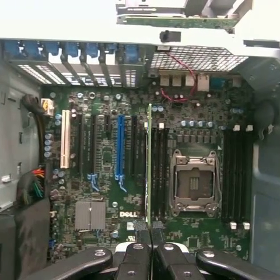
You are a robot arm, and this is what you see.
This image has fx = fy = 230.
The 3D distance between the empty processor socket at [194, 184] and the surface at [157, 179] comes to 59 millimeters.
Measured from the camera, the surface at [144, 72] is 332 millimeters away.
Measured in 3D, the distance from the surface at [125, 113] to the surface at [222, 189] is 191 millimeters.
